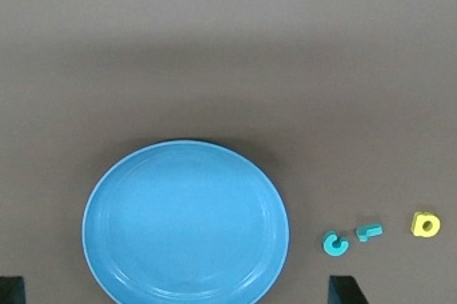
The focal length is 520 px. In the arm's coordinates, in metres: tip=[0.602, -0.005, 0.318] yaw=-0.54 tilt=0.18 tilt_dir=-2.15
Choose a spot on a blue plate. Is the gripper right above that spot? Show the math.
Blue plate: at (187, 227)
Going straight down, the gripper lands at: (201, 64)
Error right in the picture ≈ -0.018 m
Error up in the picture ≈ -0.162 m
Picture right, in the arm's axes = (cos(yaw), sin(yaw)) = (cos(-0.54), sin(-0.54)) = (0.858, -0.514)
Picture up, in the arm's axes = (-sin(yaw), cos(yaw)) = (0.514, 0.858)
Move = error right · picture right + error up · picture up = -0.018 · (0.858, -0.514) + (-0.162) · (0.514, 0.858) = (-0.099, -0.130) m
Target = tip + move = (0.602, -0.005) + (-0.099, -0.130) = (0.503, -0.135) m
Distance to move = √((-0.099)² + (-0.130)²) = 0.163 m
Lined up (within 0.02 m)? 0.163 ≥ 0.02, so no
